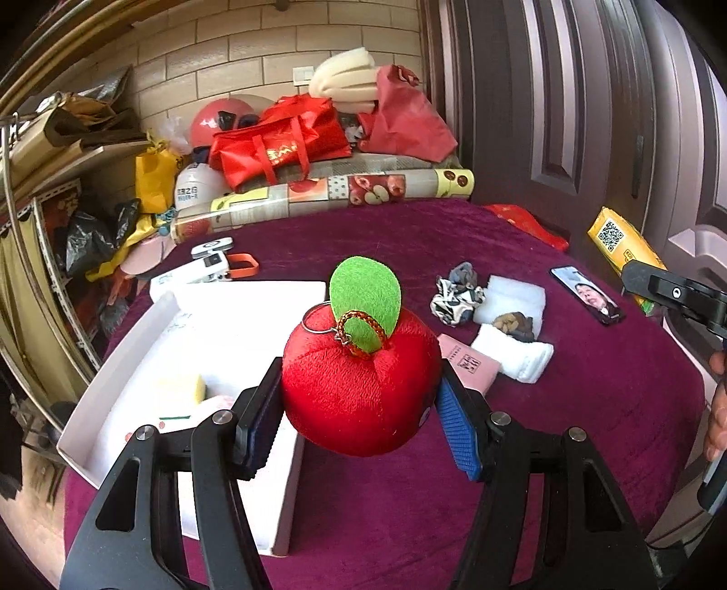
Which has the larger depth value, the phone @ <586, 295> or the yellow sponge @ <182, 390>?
the phone
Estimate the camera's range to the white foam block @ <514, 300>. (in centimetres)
32.1 cm
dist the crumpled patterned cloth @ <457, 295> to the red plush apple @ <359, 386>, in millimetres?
263 mm
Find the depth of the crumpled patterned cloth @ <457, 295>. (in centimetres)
32.1 cm
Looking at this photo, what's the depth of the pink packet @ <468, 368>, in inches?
9.2 in
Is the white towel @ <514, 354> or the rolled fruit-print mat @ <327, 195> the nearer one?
the white towel
